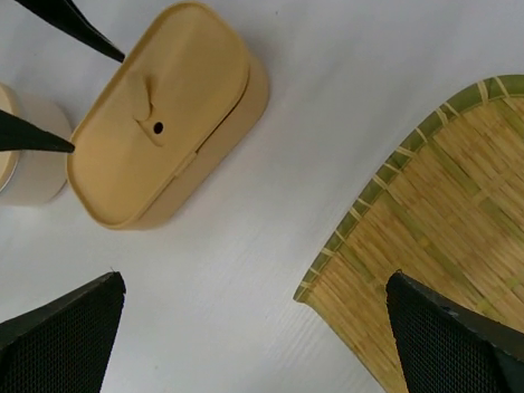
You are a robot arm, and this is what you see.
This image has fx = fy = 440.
the lunch box - width: 0.11 meters
nearer the camera, the lunch box or the woven tray: The woven tray
